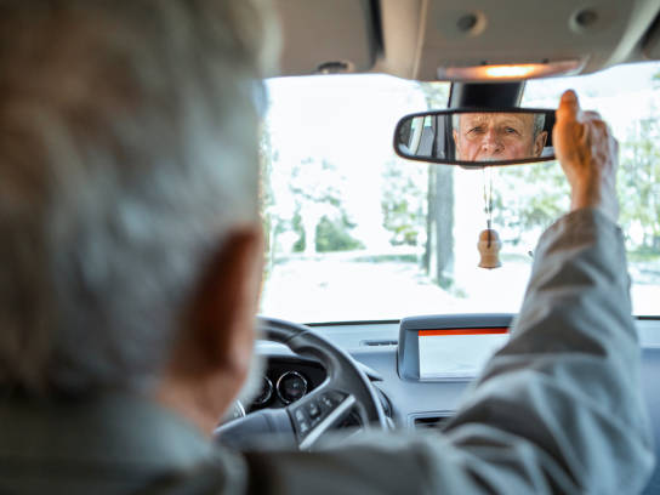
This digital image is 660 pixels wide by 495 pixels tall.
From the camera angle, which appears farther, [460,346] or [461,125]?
[460,346]

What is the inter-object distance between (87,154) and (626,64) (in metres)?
1.46

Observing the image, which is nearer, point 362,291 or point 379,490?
point 379,490

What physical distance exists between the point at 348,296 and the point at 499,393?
7.98ft

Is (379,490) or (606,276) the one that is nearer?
(379,490)

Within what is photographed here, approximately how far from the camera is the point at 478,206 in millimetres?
3402

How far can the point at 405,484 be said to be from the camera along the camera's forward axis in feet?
2.16

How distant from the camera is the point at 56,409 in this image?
0.59 metres

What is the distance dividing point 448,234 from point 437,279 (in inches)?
10.1

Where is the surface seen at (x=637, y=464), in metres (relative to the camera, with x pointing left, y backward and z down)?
(-0.43, -0.90, 0.30)

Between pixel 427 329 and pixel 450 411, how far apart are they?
0.34 meters

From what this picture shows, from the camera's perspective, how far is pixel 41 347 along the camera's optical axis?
562mm

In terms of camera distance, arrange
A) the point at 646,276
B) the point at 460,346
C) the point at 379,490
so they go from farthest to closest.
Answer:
the point at 646,276 > the point at 460,346 > the point at 379,490

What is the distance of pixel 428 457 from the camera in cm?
69

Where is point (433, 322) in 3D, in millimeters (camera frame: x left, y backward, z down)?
(-405, -2499, 292)

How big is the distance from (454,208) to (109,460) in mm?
3086

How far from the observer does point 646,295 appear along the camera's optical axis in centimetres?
308

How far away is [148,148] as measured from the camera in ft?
1.78

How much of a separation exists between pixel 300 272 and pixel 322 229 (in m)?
0.28

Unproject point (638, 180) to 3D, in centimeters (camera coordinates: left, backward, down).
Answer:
(-153, -319, -33)

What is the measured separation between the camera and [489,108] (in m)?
1.92

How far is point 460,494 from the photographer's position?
689mm

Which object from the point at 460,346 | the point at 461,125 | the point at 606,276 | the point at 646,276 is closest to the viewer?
the point at 606,276
